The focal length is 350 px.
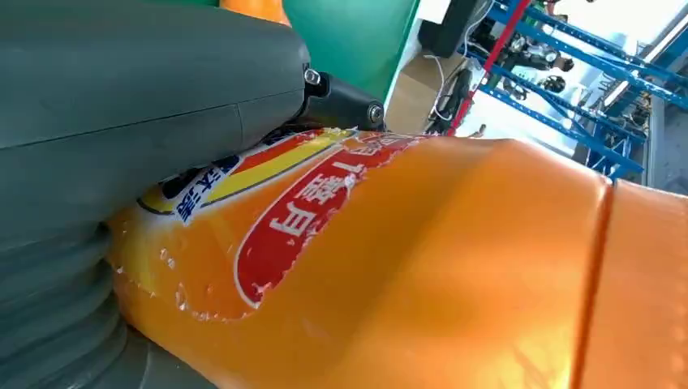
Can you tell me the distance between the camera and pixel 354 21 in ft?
1.83

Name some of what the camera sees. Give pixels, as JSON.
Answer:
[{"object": "label", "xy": [308, 211]}]

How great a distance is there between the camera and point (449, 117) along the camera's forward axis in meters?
0.99

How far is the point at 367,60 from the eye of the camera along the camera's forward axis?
0.69m
